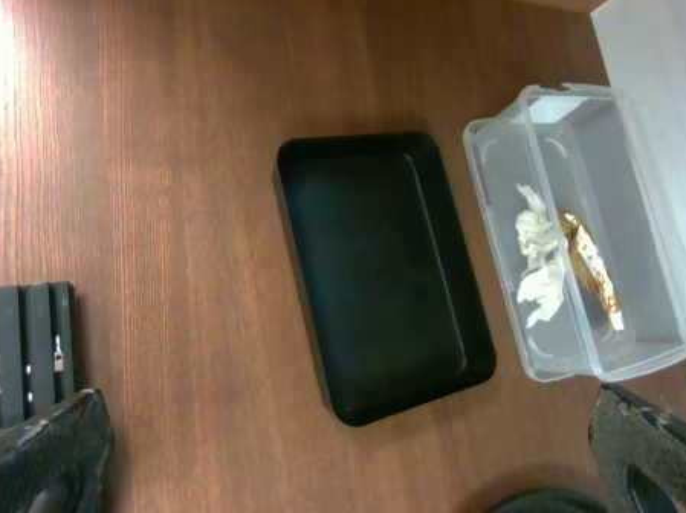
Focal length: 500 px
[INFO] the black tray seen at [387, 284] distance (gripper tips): 421 mm.
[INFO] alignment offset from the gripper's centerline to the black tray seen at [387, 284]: 32 mm right, 196 mm down.
